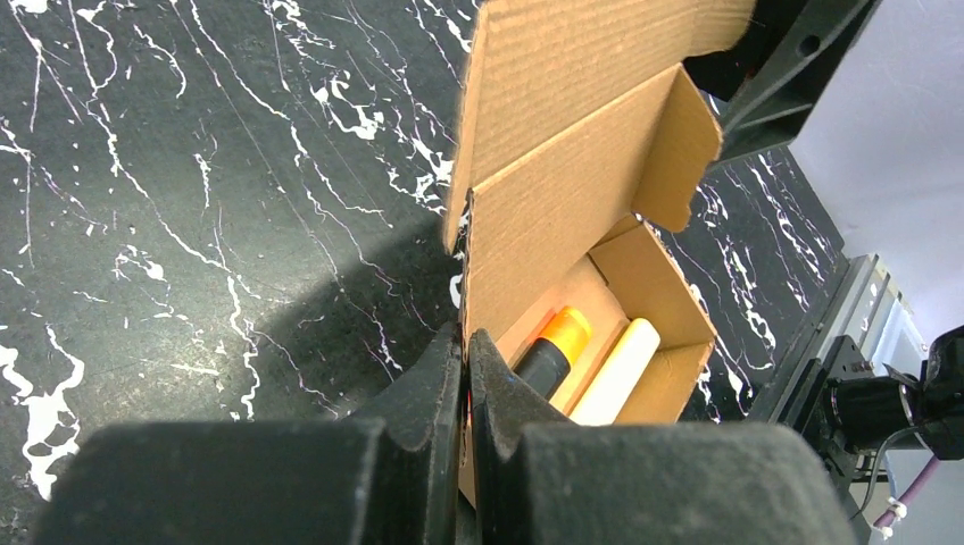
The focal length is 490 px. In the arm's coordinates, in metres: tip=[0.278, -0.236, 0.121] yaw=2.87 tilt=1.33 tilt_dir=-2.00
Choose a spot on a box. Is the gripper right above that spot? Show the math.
Box: at (587, 152)
Going straight down, the gripper lands at: (350, 389)
Gap right in the image ≈ 0.043 m
Gap up in the image ≈ 0.074 m
Image right, in the arm's axes = (cos(yaw), sin(yaw)) = (cos(2.87), sin(2.87)) = (-0.963, 0.268)
Image up, in the arm's axes = (-sin(yaw), cos(yaw)) = (-0.268, -0.963)
Move = gap right * image right + gap up * image up = 0.043 * (-0.963, 0.268) + 0.074 * (-0.268, -0.963) = (-0.061, -0.060) m
New position = tip + move = (0.278, -0.236) + (-0.061, -0.060) = (0.217, -0.296) m
Distance to move = sqrt((-0.061)^2 + (-0.060)^2) = 0.086 m
Lined up (within 0.02 m)? 0.086 >= 0.02, so no
